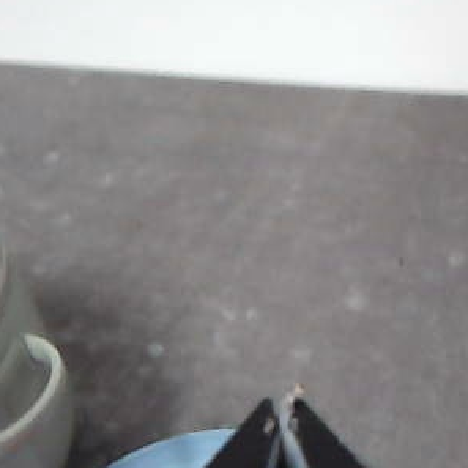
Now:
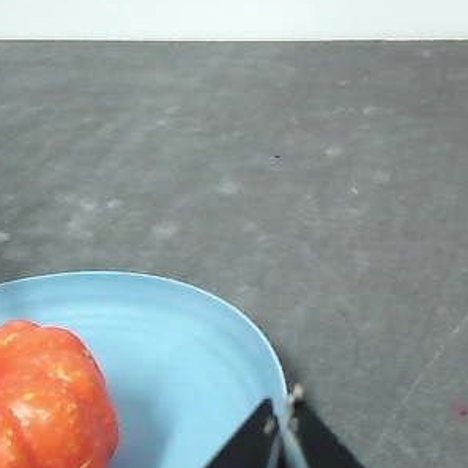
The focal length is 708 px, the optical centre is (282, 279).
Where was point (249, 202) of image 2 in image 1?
[377, 323]
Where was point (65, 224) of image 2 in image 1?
[211, 338]
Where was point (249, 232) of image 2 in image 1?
[379, 364]
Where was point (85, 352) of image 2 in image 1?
out of view
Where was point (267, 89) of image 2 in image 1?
[388, 163]
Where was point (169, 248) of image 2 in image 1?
[306, 377]
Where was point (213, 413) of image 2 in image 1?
out of view
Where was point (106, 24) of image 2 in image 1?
[228, 62]
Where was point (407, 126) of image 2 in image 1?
out of view
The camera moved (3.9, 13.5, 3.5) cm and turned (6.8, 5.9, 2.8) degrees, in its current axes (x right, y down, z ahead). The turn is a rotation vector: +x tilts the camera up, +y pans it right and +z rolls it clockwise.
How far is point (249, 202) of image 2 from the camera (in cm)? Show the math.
In image 1: (377, 323)
Lens distortion: small
Corrected for the turn = (377, 323) rotated by (-6.8, -5.9, -2.8) degrees = (308, 405)
Shift in y = 405 − 202 = 203 px
Pixels from centre = 405 − 279 = 126 px
Depth = (focal length × move down − pixels from centre × move ahead) / shift = (708 × 13.5 − 126 × 3.5) / 203 = (9558 − 441) / 203 = 9117 / 203 = 44.9 cm
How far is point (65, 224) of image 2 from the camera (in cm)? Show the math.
In image 1: (211, 338)
Lens distortion: small
Corrected for the turn = (211, 338) rotated by (-6.8, -5.9, -2.8) degrees = (140, 431)
Shift in y = 431 − 224 = 207 px
Pixels from centre = 431 − 279 = 152 px
Depth = (focal length × move down − pixels from centre × move ahead) / shift = (708 × 13.5 − 152 × 3.5) / 207 = (9558 − 532) / 207 = 9026 / 207 = 43.6 cm
